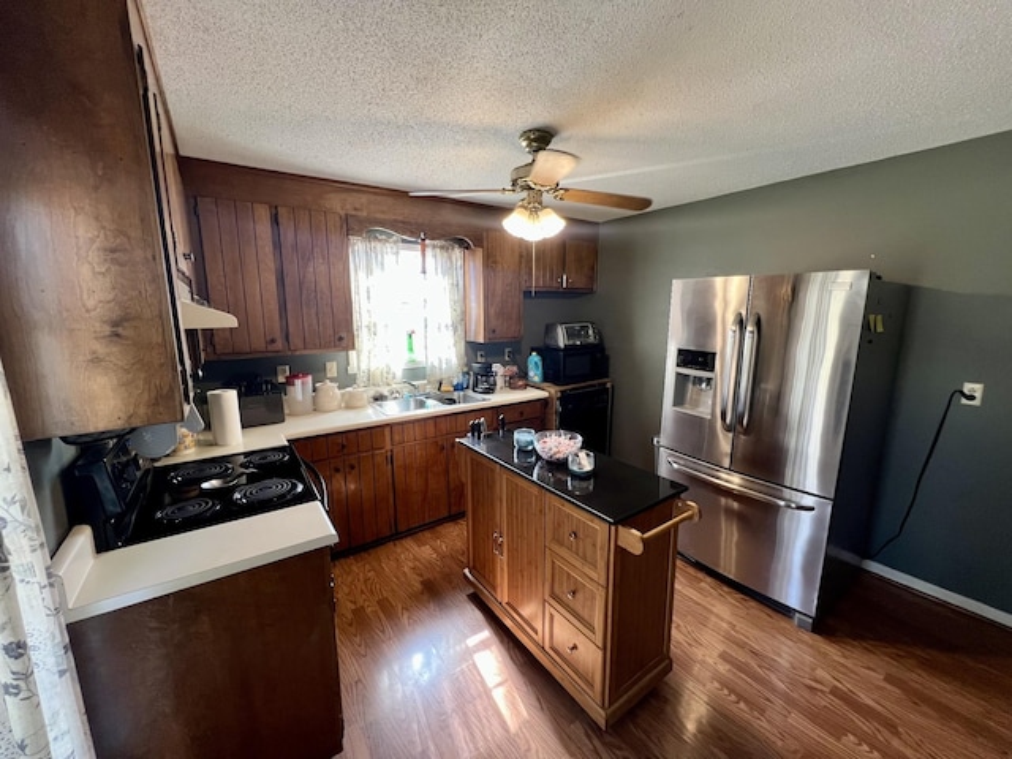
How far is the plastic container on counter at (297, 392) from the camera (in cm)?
269.1
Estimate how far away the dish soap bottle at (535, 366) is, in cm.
365.8
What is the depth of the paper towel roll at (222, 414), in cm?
219.5
